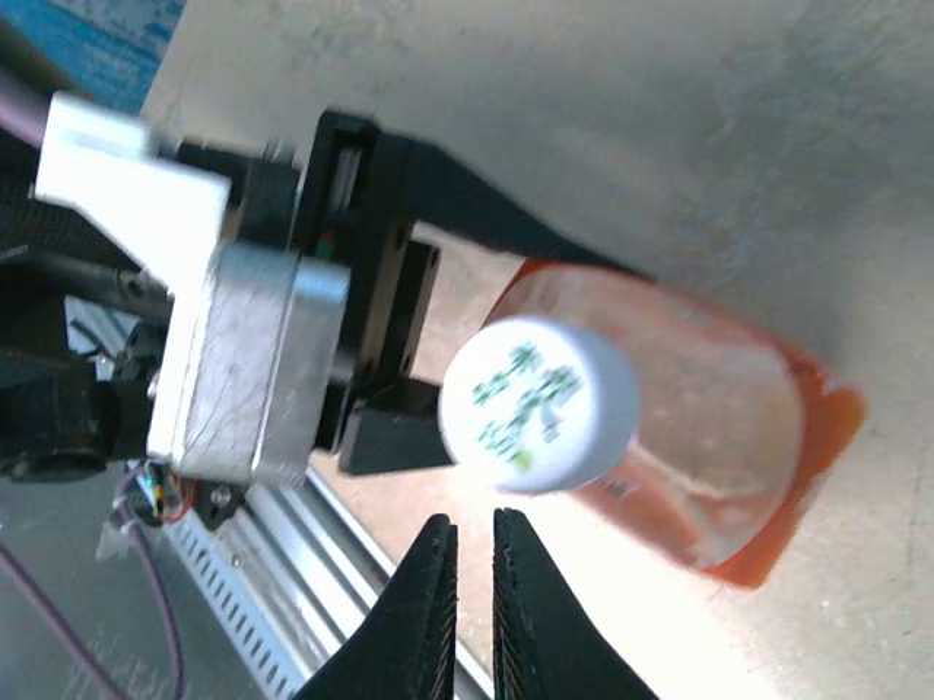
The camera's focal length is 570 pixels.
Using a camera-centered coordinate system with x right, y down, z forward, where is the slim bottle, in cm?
[2.1, 0.6, 8.7]
